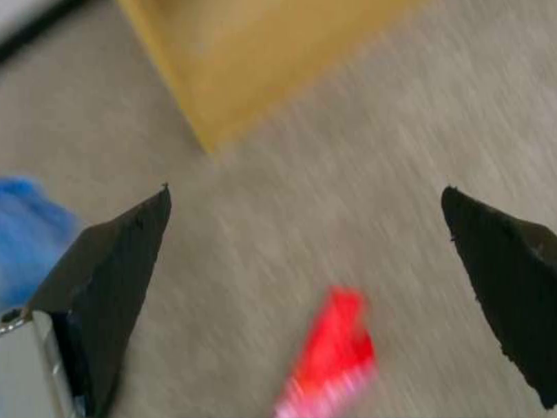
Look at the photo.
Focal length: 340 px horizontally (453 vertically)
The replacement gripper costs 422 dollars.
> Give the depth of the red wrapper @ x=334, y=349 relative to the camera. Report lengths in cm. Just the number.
36.5
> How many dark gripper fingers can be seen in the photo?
Two fingers
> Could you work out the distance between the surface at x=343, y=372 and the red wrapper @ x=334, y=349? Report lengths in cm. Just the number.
1.9
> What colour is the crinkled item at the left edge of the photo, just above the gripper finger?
Blue
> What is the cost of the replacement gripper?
The replacement gripper costs 422 dollars.
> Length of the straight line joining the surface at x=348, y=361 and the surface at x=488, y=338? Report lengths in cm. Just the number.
14.7
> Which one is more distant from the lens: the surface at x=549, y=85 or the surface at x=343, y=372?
surface at x=549, y=85
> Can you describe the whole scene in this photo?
A blurry view from a gripper looks down at a greyish-beige, carpet-like surface, with a dark finger on each side. A bright red item lies near the bottom, and a blue item sits at the left edge. Part of a yellowish-brown object, like a tray or box, shows at the top.
